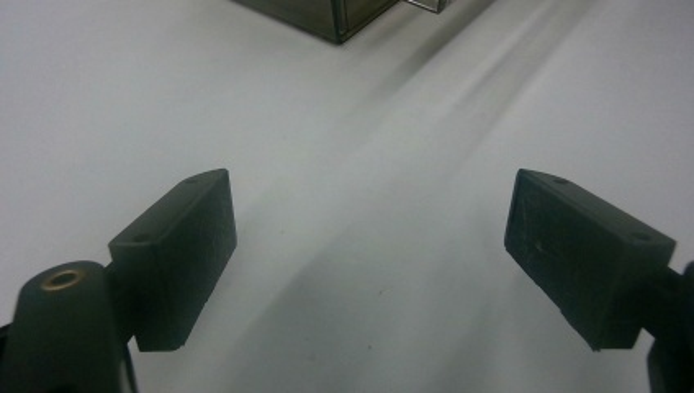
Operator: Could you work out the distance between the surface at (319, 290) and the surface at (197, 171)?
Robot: 3.0 in.
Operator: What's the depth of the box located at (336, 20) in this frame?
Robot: 6.9 in.
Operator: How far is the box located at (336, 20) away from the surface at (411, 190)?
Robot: 3.9 in.
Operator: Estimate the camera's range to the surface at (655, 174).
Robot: 5.0 in.
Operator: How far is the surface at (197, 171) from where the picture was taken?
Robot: 5.9 in.
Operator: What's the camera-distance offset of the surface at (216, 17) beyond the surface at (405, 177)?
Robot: 3.2 in.
